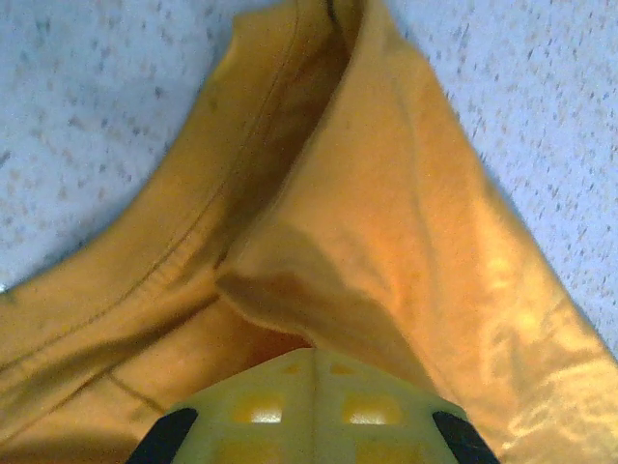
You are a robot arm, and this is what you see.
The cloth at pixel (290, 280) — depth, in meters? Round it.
Estimated at 0.13 meters.
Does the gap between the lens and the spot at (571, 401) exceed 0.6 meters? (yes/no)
No.
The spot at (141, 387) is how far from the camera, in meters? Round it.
It's roughly 0.13 meters from the lens.
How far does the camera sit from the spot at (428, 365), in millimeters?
Its depth is about 177 millimeters.
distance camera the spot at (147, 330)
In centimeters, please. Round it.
Approximately 13 centimeters.
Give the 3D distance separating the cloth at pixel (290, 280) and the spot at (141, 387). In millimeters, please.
Best guess: 64 millimeters.
